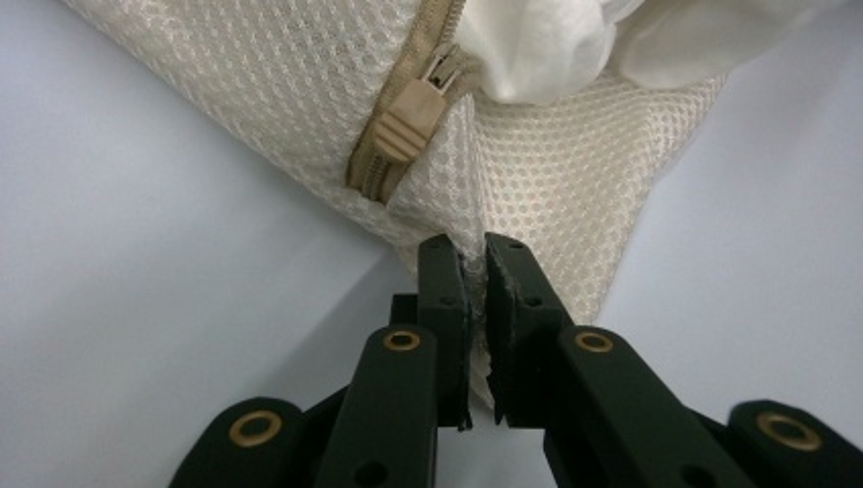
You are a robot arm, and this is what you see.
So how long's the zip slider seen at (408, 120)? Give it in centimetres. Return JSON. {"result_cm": 2.5}
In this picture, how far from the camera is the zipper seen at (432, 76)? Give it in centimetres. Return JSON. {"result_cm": 8.6}
